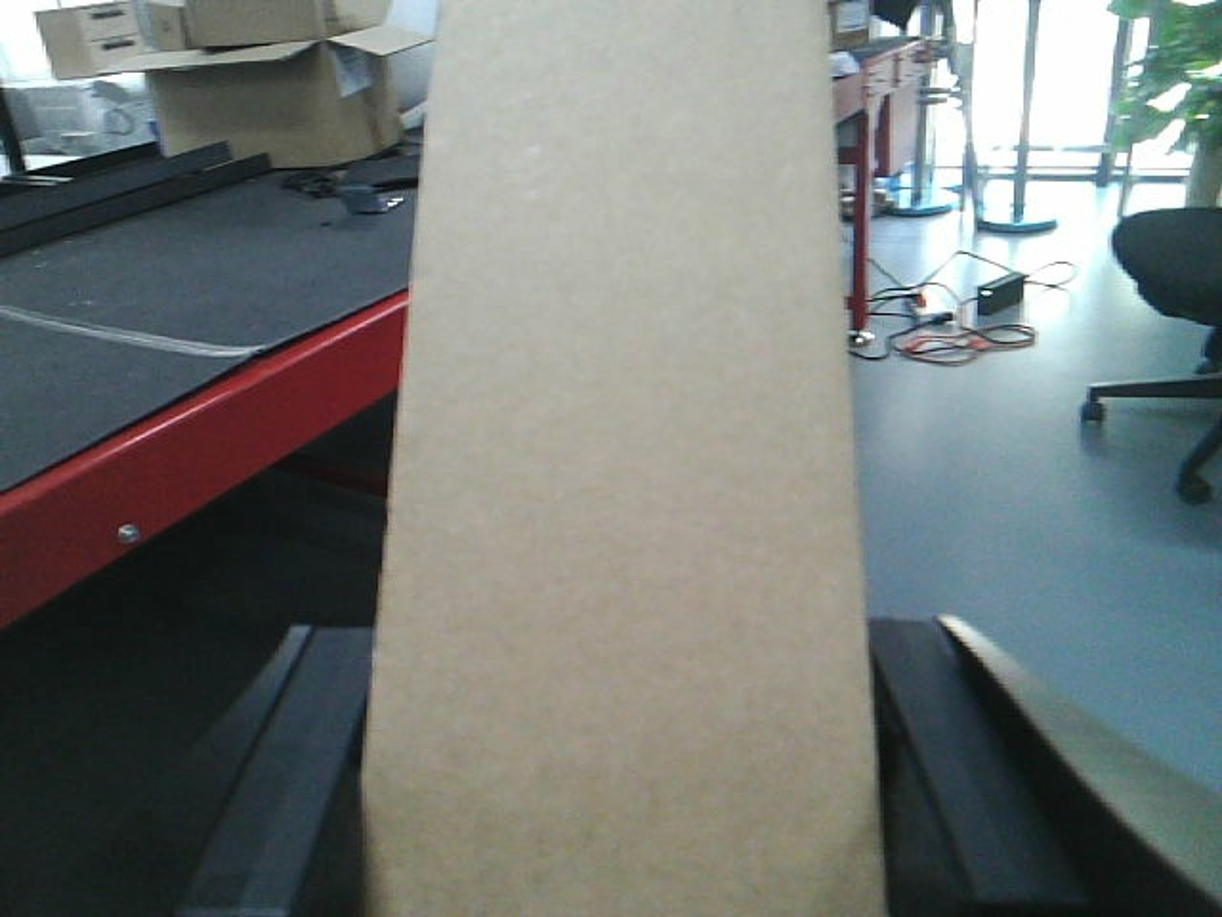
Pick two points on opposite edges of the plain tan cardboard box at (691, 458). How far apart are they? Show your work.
True span ≈ 4.4 cm
Edge pixels: (394, 458), (854, 458)
Apparent span = 854 − 394 = 460 px
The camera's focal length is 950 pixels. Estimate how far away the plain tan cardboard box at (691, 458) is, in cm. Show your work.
Depth = focal length × true span ÷ apparent span = 950 × 4.4 ÷ 460 = 9.1 cm
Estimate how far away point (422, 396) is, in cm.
9.2
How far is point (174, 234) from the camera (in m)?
1.68
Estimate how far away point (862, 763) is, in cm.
8.4
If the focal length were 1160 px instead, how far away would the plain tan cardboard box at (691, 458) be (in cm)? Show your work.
Depth = focal length × true span ÷ apparent span = 1160 × 4.4 ÷ 460 = 11.1 cm
